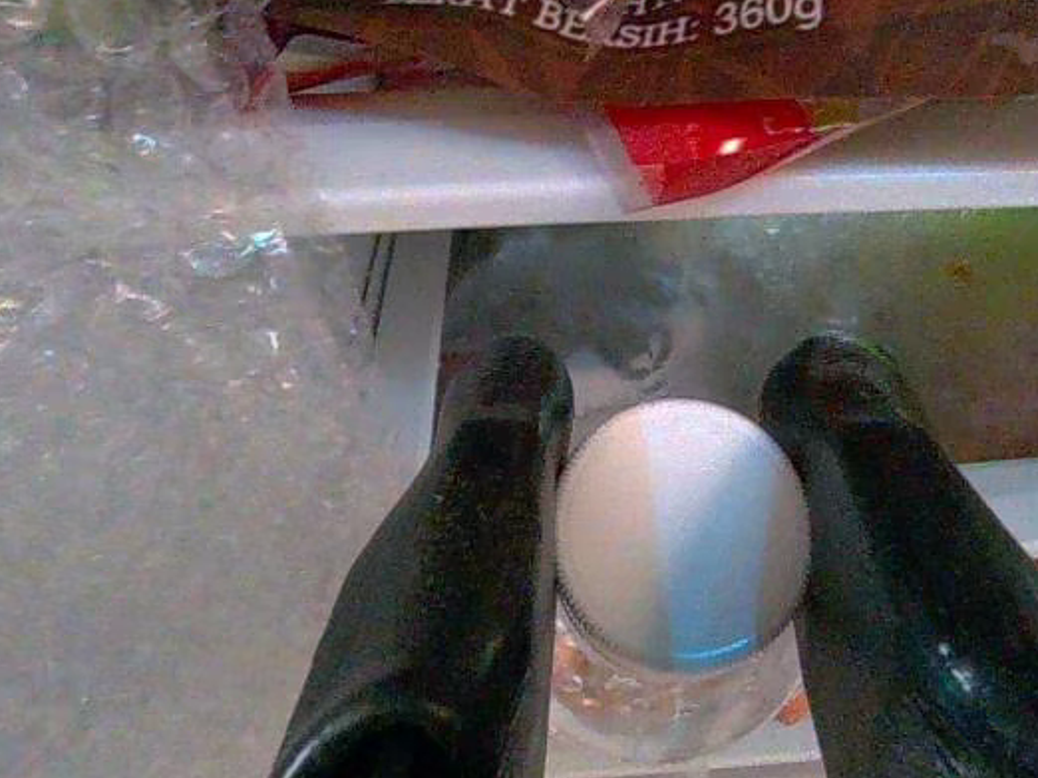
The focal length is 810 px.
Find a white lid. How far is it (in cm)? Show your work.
Pixel: (681, 522)
Edges: (683, 400), (683, 671)
Apparent size = 671 - 400 = 271 px
Actual size ≈ 2.6 cm
Depth = focal length · actual size / apparent size = 810 · 2.6 / 271 = 7.8 cm
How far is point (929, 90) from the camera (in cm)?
12.4
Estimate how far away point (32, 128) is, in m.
0.109
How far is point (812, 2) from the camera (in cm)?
12.9
